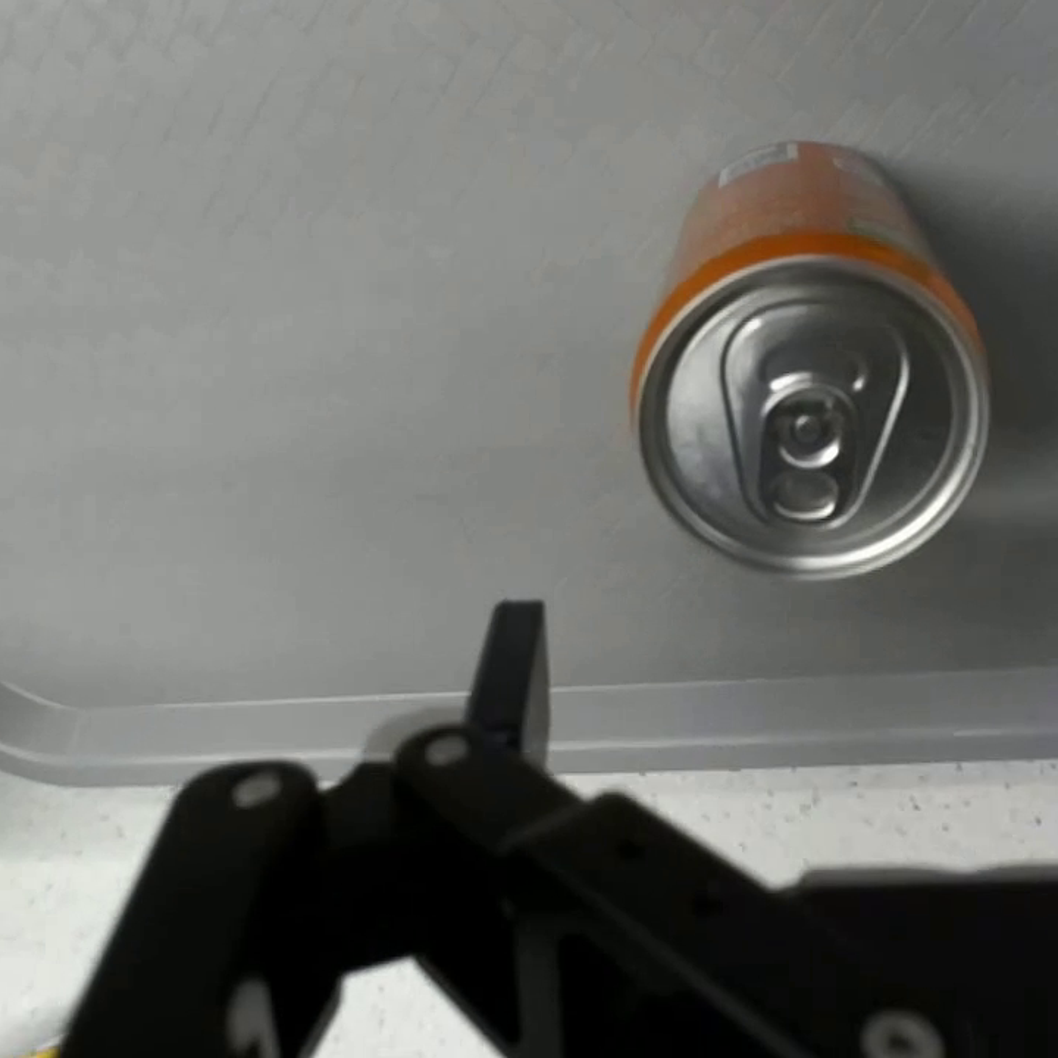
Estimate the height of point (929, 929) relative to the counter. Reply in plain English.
It's 196 mm up.

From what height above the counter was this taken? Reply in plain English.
The camera is at 262 mm.

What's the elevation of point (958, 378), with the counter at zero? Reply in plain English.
Its height is 106 mm.

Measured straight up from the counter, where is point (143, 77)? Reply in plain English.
Its height is 0 mm.

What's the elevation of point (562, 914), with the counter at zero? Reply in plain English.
It's 199 mm up.

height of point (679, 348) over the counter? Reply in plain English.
It's 106 mm up.

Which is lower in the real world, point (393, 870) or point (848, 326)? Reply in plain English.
Point (848, 326) is lower.

